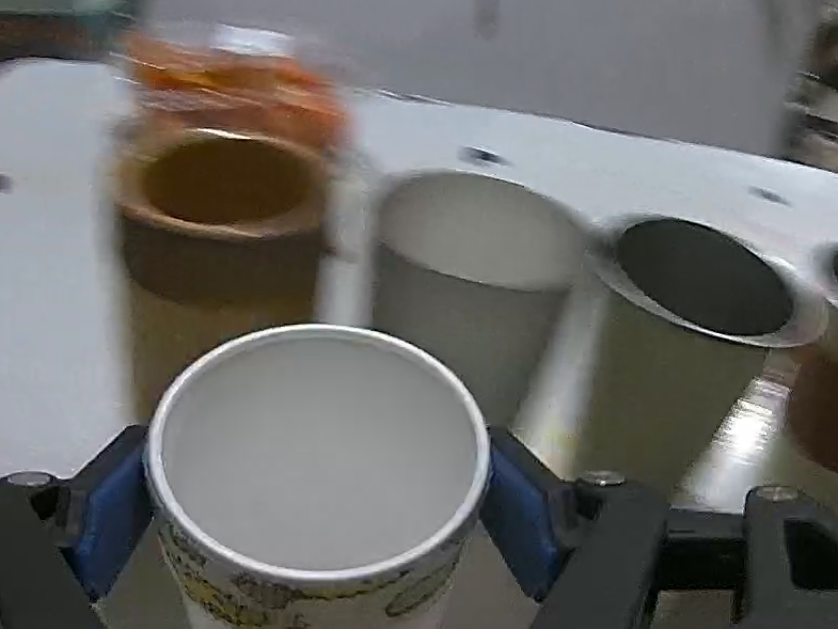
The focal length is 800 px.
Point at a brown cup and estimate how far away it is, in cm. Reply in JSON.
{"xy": [215, 184], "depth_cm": 26.8}
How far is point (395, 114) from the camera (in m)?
0.655
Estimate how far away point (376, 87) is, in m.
1.308
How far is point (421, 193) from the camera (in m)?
0.271
